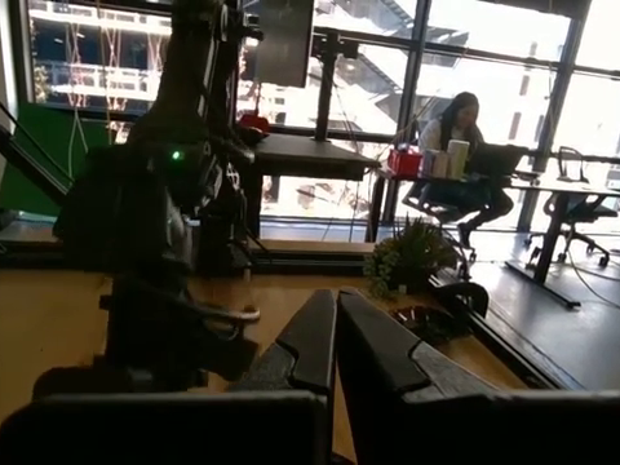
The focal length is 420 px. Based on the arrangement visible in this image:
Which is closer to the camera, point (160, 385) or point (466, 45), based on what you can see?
point (160, 385)

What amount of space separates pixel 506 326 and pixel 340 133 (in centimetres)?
194.6

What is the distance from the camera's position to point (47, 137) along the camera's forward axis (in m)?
2.84

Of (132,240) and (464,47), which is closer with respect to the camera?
(132,240)

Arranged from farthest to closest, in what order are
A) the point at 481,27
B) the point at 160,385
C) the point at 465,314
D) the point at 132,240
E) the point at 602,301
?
the point at 481,27
the point at 602,301
the point at 465,314
the point at 160,385
the point at 132,240

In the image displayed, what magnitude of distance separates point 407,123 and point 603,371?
7.507 ft

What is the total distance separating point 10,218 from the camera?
2.90 m

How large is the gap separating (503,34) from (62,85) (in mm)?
3581

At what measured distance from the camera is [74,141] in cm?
287.7

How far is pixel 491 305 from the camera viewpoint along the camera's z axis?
2892mm

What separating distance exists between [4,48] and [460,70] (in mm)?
3483

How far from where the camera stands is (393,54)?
11.302ft

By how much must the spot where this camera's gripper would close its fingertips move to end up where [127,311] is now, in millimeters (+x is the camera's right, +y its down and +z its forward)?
(-134, 36, 174)

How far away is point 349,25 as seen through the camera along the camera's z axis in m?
3.33

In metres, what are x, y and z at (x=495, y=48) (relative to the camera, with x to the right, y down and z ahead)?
(1.583, -1.573, 3.594)

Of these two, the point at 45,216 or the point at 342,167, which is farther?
the point at 45,216

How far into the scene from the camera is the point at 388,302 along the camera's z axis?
68.0cm

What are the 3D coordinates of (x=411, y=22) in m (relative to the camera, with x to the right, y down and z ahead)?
(0.823, -1.708, 3.408)

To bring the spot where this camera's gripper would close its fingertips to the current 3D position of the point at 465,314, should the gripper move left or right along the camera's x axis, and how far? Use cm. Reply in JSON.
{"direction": "right", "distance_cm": 23.0}

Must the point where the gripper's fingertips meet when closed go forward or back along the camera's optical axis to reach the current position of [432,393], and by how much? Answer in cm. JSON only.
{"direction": "back", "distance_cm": 5.2}

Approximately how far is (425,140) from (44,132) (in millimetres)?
2659

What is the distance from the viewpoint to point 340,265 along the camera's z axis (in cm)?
77.1

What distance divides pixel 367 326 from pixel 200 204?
25.9cm

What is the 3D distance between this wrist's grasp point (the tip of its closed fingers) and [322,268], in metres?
0.65

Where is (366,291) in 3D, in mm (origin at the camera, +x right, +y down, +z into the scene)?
(95, 101, 716)

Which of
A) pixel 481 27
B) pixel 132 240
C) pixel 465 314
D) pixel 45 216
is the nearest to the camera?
pixel 132 240

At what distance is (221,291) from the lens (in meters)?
0.65
